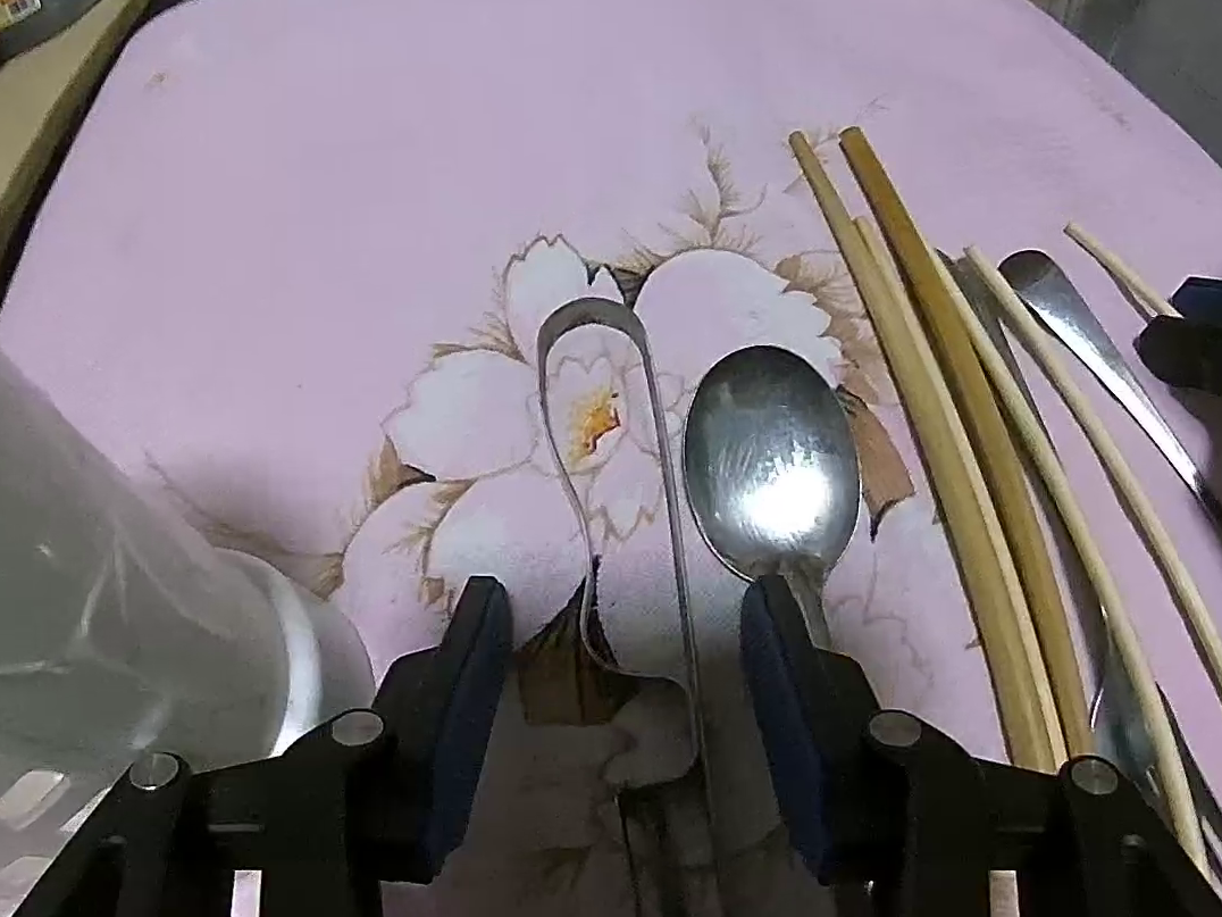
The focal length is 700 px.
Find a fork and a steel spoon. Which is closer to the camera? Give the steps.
Fork: pixel (1126, 726), depth ~ 10.7 cm
Steel spoon: pixel (775, 460), depth ~ 12.8 cm
Depths: 10.7 < 12.8
Closer to the camera: fork
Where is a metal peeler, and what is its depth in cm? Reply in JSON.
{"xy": [672, 642], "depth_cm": 12.1}
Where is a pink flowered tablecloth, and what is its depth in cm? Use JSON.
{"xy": [570, 85], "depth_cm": 20.8}
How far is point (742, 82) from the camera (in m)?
0.209
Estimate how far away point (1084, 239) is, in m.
0.172
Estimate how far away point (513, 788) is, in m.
0.109
